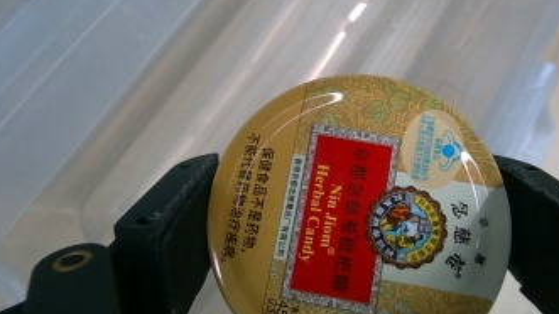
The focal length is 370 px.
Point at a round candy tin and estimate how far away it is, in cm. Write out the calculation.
Location: (360, 225)
Endpoints: (210, 215), (509, 215)
Apparent size = 509 - 210 = 299 px
Real size ≈ 6.6 cm
Depth = focal length · real size / apparent size = 370 · 6.6 / 299 = 8.2 cm
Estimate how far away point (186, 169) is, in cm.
8.7
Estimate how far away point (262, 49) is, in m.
0.259
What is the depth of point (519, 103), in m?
0.243
